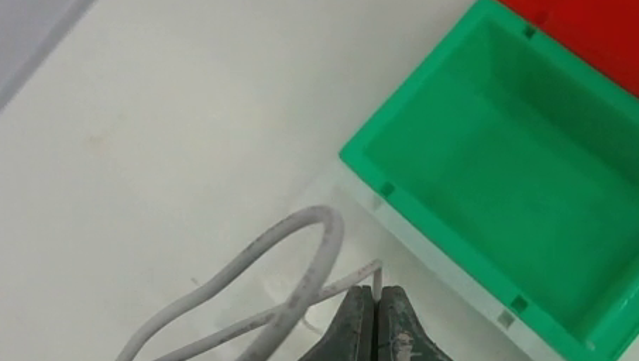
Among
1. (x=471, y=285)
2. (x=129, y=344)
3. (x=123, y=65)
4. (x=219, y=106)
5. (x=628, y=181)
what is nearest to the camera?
(x=471, y=285)

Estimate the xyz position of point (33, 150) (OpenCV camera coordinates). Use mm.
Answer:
(-219, -22, 497)

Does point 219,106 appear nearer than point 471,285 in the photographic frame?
No

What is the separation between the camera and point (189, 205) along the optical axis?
44.2 cm

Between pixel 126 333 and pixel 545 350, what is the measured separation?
0.938 feet

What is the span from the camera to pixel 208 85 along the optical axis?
1.521 feet

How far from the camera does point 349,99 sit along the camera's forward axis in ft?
1.398

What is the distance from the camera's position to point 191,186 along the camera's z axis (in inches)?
17.56

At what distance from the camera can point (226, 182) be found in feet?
1.438

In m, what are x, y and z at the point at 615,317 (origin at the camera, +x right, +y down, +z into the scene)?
(0.153, 0.071, 0.296)

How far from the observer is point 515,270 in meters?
0.358

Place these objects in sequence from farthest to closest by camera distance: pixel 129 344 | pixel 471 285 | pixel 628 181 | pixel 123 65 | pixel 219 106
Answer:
pixel 123 65
pixel 219 106
pixel 129 344
pixel 628 181
pixel 471 285

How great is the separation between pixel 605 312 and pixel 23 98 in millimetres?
458

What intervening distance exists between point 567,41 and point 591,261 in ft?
0.428

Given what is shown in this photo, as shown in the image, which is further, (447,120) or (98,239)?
(98,239)

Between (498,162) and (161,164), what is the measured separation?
240mm

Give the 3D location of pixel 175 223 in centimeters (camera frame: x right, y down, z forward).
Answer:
(-10.0, 3.1, 44.2)

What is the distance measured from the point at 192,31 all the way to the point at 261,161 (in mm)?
122

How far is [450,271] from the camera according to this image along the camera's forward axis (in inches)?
11.75

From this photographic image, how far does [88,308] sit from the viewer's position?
0.446 meters

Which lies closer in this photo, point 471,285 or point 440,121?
point 471,285

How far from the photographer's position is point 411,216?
31.0 cm

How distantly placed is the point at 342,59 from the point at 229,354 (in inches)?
8.42
